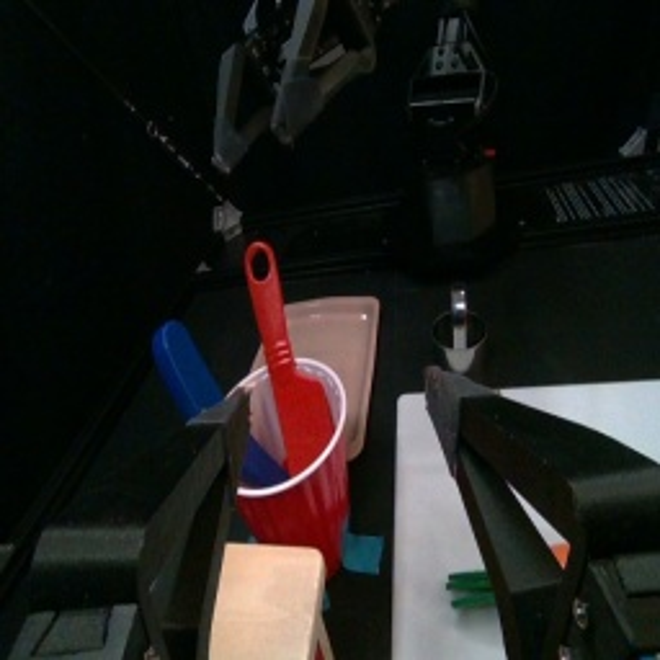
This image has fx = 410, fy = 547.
Q1. The spot at (x=589, y=527) — depth?
A. 3 centimeters B. 4 centimeters C. 7 centimeters
A1. C.

Q2. Camera-to-spot at (x=70, y=607) range?
A. 21 centimeters B. 4 centimeters C. 7 centimeters D. 12 centimeters
A2. C.

Q3. Now find how far the spot at (x=99, y=614) is from the spot at (x=589, y=527).
A. 6 centimeters B. 13 centimeters C. 9 centimeters D. 20 centimeters
A3. C.

Q4. For this image, determine the depth of the spot at (x=88, y=555).
A. 4 centimeters B. 12 centimeters C. 7 centimeters D. 22 centimeters
A4. C.

